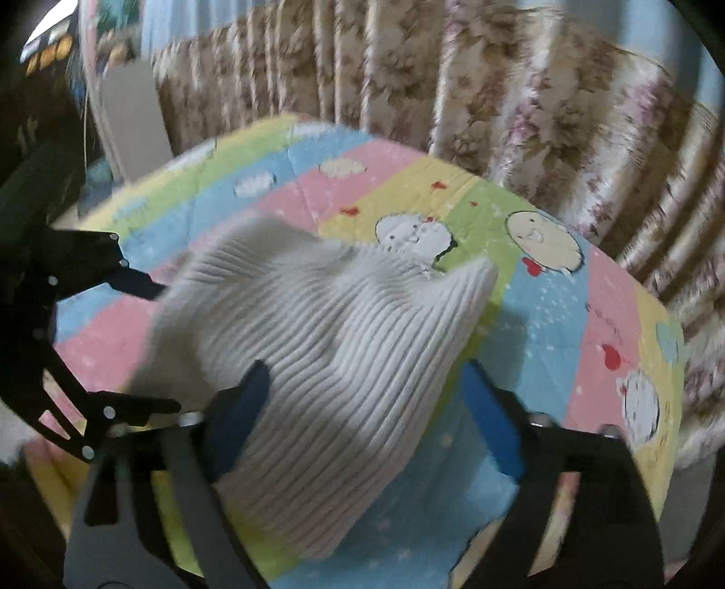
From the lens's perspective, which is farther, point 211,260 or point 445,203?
point 445,203

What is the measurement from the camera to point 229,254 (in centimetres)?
19.4

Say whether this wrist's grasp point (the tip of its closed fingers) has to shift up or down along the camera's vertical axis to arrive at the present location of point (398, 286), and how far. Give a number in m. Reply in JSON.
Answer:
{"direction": "up", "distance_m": 0.039}

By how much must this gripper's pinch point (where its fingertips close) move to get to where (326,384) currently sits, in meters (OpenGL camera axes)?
(-0.022, -0.017, -0.022)

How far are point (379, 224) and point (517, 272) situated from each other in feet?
0.604

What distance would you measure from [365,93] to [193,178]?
1.640 feet

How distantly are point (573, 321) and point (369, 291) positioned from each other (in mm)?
260

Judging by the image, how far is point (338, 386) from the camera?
0.495 ft

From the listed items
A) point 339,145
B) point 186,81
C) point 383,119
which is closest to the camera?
point 339,145

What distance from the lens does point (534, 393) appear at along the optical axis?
212 mm

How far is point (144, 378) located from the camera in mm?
130

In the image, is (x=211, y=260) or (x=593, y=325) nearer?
(x=211, y=260)

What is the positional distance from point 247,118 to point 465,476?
1520 millimetres

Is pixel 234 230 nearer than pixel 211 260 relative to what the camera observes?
No

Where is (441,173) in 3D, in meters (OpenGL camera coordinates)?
(0.138, 0.203, -0.448)

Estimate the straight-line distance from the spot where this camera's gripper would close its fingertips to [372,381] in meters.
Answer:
0.026

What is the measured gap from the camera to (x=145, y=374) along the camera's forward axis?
5.18 inches

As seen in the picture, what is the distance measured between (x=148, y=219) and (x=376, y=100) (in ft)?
2.045

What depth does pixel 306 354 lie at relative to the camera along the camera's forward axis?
0.164 m

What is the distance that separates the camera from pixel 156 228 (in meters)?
0.329

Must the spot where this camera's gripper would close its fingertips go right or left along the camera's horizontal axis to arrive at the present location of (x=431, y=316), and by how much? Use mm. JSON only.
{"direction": "right", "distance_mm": 43}

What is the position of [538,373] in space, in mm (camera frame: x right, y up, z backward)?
(171, -81, -224)

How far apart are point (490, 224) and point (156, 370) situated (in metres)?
0.413

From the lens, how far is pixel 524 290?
29.1 centimetres

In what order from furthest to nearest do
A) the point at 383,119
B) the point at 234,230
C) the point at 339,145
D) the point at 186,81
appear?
the point at 186,81
the point at 383,119
the point at 339,145
the point at 234,230

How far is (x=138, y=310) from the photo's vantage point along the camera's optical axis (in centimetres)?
24.0

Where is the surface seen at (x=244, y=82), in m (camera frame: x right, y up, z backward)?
(-0.552, 0.967, -0.952)
